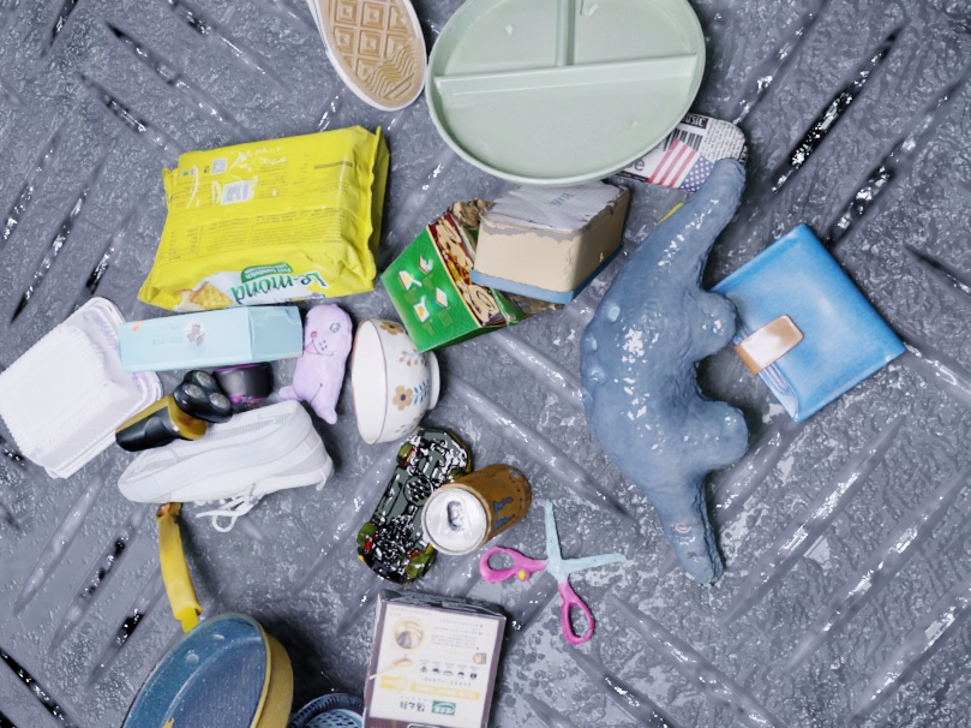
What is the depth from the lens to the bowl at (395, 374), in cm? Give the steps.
Opposite edges: (390, 320), (390, 442)
Real size across the line of sight ≈ 11.0 cm
Size in pixels = 442 − 320 = 122 px
Focal length ≈ 1100 px
Distance = focal length × real size ÷ size in pixels = 1100 × 11.0 ÷ 122 = 99.2 cm
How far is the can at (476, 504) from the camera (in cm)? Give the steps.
Opposite edges: (423, 535), (530, 486)
Real size across the line of sight ≈ 10.1 cm
Size in pixels = √((530 − 423)² + (535 − 486)²) = 118 px
Distance = focal length × real size ÷ size in pixels = 1100 × 10.1 ÷ 118 = 94.2 cm
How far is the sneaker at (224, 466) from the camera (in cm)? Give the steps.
Opposite edges: (122, 495), (313, 420)
Real size across the line of sight ≈ 19.9 cm
Size in pixels = √((313 − 122)² + (495 − 420)²) = 205 px
Distance = focal length × real size ÷ size in pixels = 1100 × 19.9 ÷ 205 = 106.8 cm
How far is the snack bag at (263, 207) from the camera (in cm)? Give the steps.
Opposite edges: (140, 300), (378, 130)
Real size across the line of sight ≈ 27.0 cm
Size in pixels = √((378 − 140)² + (300 − 130)²) = 292 px
Distance = focal length × real size ÷ size in pixels = 1100 × 27.0 ÷ 292 = 101.7 cm
